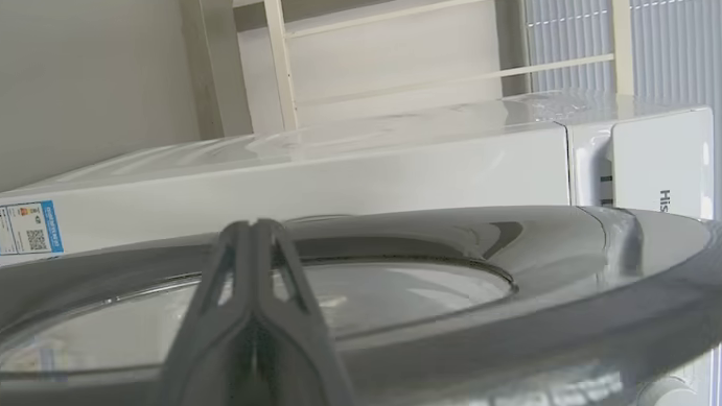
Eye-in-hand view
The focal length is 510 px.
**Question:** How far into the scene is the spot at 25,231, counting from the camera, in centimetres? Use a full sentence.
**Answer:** Seen from the camera, the spot at 25,231 lies at a depth of 56.4 cm.

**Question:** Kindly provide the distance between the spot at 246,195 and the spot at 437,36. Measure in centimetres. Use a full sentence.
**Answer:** The spot at 246,195 and the spot at 437,36 are 78.8 cm apart.

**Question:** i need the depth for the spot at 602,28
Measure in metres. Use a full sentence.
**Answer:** The distance from the camera to the spot at 602,28 is 1.106 m.

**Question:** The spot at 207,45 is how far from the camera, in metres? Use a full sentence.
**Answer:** The distance between the lens and the spot at 207,45 is 1.085 m.

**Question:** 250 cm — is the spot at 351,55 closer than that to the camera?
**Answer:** yes

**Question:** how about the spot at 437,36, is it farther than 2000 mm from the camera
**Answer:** no

